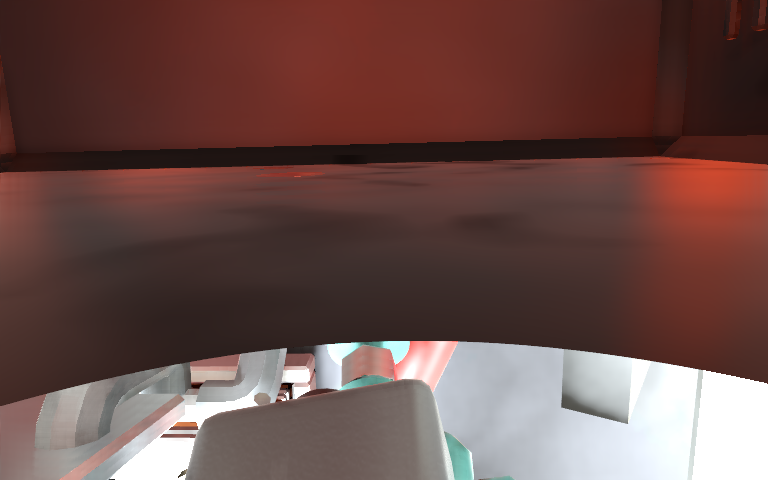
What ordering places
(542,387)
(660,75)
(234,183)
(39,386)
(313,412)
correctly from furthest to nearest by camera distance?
(542,387) > (660,75) > (234,183) > (313,412) > (39,386)

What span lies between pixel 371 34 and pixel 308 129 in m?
0.035

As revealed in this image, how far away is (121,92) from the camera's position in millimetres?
165

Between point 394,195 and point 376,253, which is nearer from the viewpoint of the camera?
point 376,253

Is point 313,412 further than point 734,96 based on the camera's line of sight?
No

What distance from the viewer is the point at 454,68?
15.9cm

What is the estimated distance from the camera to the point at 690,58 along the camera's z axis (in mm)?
149

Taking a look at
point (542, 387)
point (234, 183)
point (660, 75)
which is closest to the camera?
point (234, 183)

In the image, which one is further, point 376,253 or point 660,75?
point 660,75

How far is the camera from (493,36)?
0.157m

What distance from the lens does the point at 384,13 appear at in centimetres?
15.7

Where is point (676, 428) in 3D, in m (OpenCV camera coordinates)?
(0.103, 0.066, 0.179)

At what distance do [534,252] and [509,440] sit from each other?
6.67 inches

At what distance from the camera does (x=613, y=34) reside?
155 millimetres

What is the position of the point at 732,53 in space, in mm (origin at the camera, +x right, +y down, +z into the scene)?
(89, -47, 130)

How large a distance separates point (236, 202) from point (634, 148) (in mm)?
136

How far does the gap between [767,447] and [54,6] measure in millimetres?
302

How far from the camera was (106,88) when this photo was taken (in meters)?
0.165

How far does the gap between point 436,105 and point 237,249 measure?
0.442 feet

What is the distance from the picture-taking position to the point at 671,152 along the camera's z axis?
0.151m

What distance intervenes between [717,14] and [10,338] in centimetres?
16.7

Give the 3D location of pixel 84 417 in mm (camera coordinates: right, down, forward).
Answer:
(-52, 31, 89)

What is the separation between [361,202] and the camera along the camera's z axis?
0.206ft
